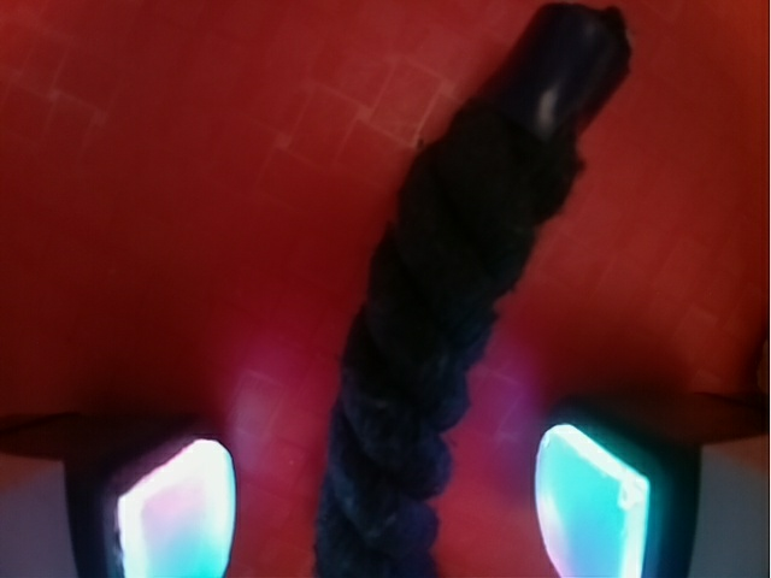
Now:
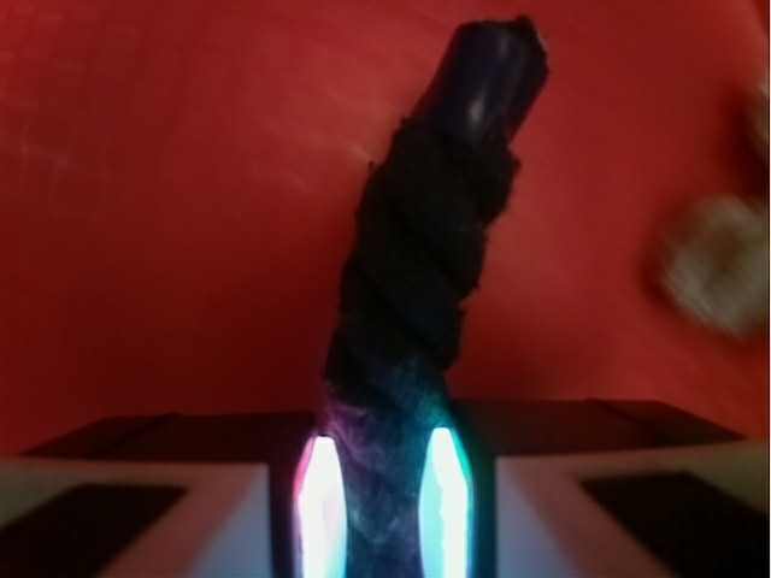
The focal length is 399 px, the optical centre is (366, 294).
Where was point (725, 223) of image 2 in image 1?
out of view
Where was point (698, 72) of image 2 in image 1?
out of view
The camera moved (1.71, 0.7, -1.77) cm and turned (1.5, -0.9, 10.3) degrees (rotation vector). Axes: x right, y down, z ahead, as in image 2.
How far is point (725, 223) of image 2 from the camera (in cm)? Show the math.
In image 1: out of view, so can't triangulate
Depth by eye ≈ 6.4 cm
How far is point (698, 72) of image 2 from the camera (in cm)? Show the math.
In image 1: out of view, so can't triangulate
Depth by eye ≈ 7.3 cm
